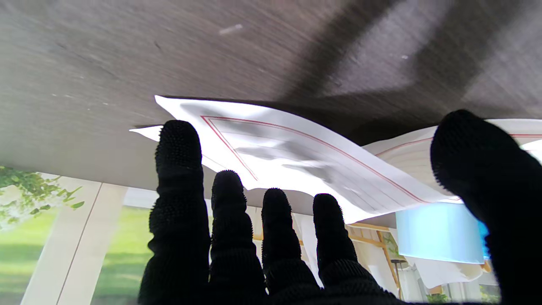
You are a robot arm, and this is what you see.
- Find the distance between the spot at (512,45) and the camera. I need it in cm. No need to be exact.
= 6
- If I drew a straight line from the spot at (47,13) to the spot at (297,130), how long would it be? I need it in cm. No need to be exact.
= 9
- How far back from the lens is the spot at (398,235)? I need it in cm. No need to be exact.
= 28
